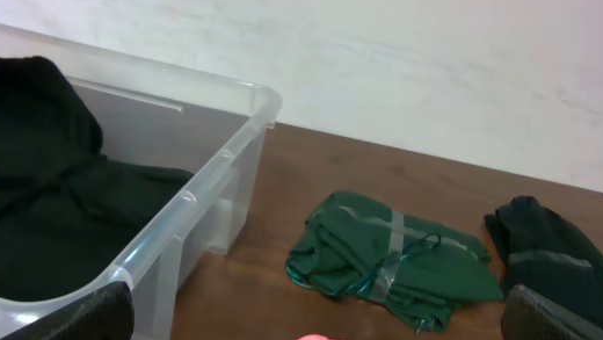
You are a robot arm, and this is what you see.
- What is the distance between the spot at pixel (246, 160) and the green folded garment at (396, 260), measured point to point?
- 5.8 inches.
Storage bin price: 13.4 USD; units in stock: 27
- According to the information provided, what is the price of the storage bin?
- 13.4 USD
- Report the depth value at the spot at pixel (440, 234).
- 13.4 inches.
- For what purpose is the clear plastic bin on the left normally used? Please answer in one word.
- Storage
- Does the green folded garment at (396, 260) sit beyond the 20 inches mark from the camera? Reply YES or NO.
- NO.
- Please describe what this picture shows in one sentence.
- A clear plastic bin holding dark fabric stands on a brown wooden surface beside a dark green piece of fabric with a lighter stripe and another dark piece of fabric, with a pale wall behind them and dark gripper tips at the lower edges.
